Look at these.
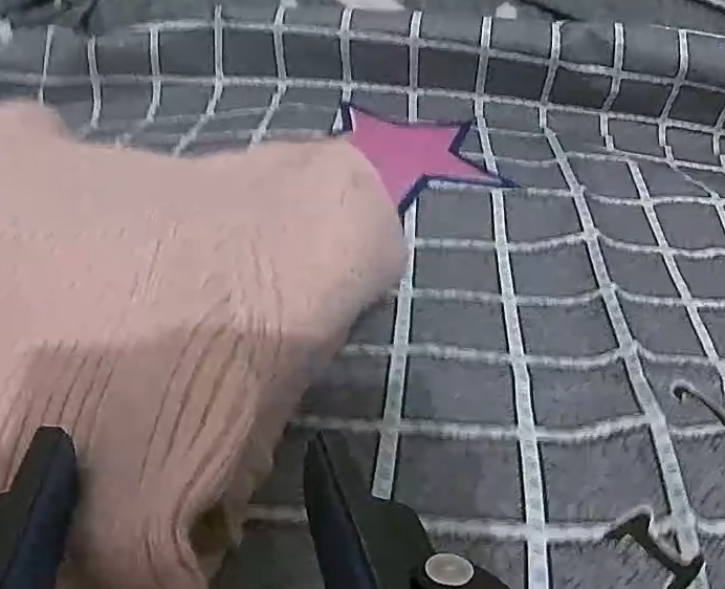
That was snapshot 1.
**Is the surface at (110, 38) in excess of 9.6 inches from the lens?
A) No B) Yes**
B

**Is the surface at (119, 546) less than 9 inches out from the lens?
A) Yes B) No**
A

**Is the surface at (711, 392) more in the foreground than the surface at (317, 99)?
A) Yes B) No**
A

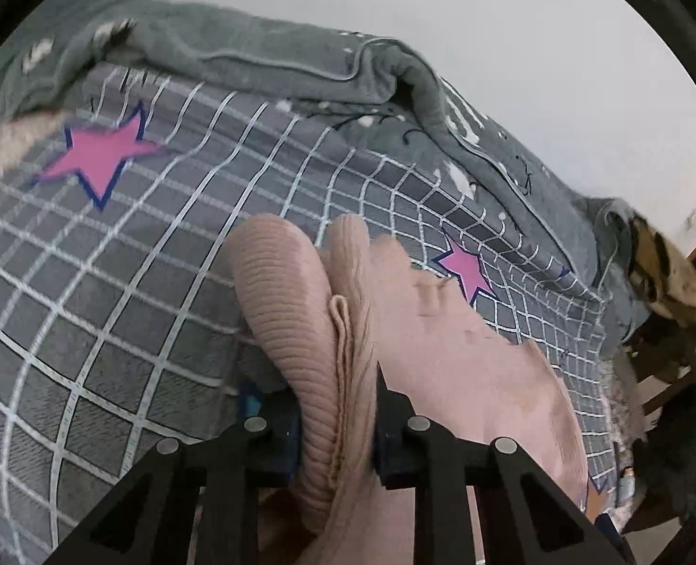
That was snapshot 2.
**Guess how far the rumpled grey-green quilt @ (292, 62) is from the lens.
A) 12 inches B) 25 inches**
A

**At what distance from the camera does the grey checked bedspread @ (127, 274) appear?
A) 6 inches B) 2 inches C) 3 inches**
A

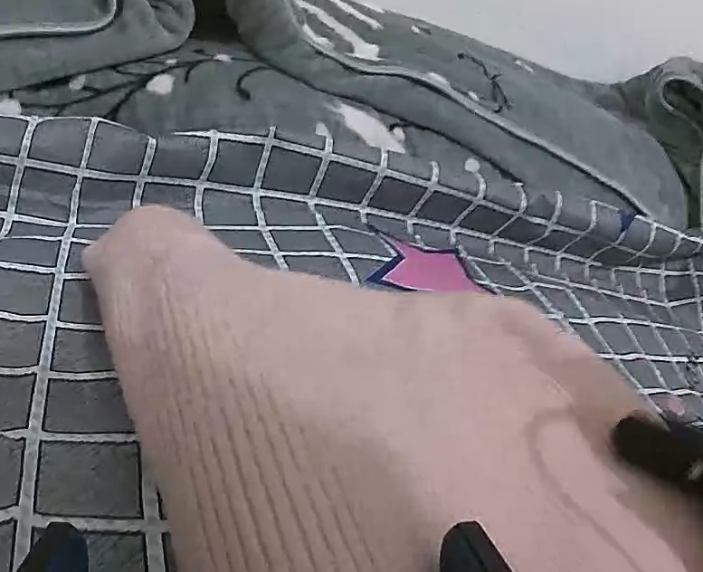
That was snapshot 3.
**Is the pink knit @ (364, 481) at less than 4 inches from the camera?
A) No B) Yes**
A

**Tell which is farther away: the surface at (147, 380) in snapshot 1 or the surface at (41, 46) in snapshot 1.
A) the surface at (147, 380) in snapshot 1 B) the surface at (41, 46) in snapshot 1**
B

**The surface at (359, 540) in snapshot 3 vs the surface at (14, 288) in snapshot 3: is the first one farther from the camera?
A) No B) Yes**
A

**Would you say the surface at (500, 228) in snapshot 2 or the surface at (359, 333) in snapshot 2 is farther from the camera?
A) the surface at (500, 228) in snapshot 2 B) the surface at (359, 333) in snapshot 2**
A

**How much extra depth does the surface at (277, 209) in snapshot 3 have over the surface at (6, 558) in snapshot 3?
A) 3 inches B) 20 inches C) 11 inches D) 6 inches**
C

